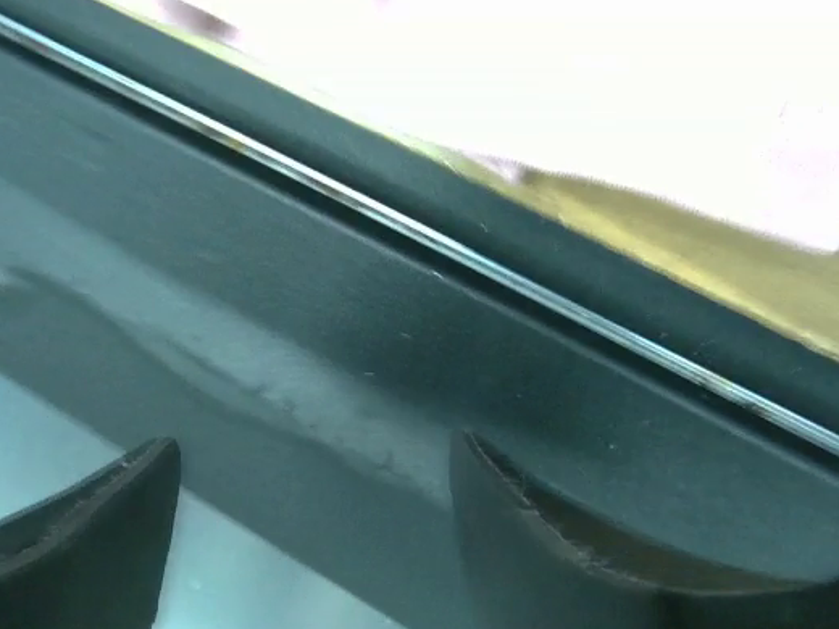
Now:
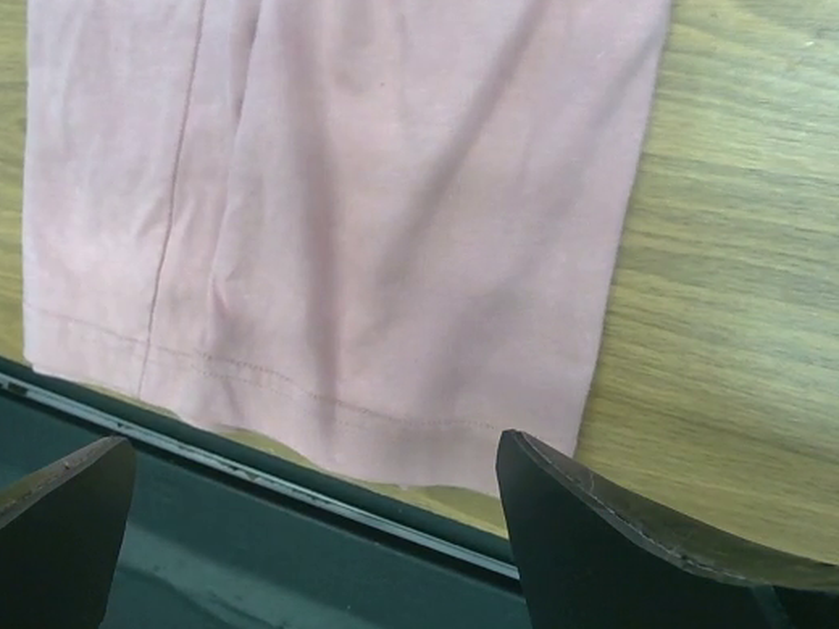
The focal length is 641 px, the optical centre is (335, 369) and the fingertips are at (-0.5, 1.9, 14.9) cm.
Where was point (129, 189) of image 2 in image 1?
out of view
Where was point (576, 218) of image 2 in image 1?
out of view
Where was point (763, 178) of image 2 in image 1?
out of view
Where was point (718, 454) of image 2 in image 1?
out of view
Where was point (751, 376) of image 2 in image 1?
out of view
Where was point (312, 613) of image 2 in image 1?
[308, 376]
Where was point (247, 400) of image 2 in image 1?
out of view
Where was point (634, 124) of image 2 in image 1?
out of view
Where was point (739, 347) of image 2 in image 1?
out of view
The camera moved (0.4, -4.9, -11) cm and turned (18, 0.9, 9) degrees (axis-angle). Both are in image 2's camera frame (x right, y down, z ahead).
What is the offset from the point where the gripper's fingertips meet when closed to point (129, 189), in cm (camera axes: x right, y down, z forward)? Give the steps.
Match in image 1: out of view, so can't triangulate
Depth by eye ≈ 25.8 cm
Right of the camera = (x − centre x) × depth ÷ focal length = (129 − 335) × 25.8 ÷ 641 = -8.3 cm
Down from the camera = (y − centre y) × depth ÷ focal length = (189 − 369) × 25.8 ÷ 641 = -7.2 cm
From the fingertips = (right, down, depth) − fingertips = (-8.3, -7.2, 25.8) − (-0.5, 1.9, 14.9) = (-7.8, -9.1, 10.9) cm
Would the fingertips close on that exact spot? no
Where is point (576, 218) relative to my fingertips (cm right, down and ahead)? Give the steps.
Match in image 1: out of view, so can't triangulate
Depth by eye ≈ 20.1 cm
Right of the camera = (x − centre x) × depth ÷ focal length = (576 − 335) × 20.1 ÷ 641 = 7.6 cm
Down from the camera = (y − centre y) × depth ÷ focal length = (218 − 369) × 20.1 ÷ 641 = -4.7 cm
From the fingertips = (right, down, depth) − fingertips = (7.6, -4.7, 20.1) − (-0.5, 1.9, 14.9) = (8.1, -6.6, 5.2) cm
Would the fingertips close on that exact spot? no
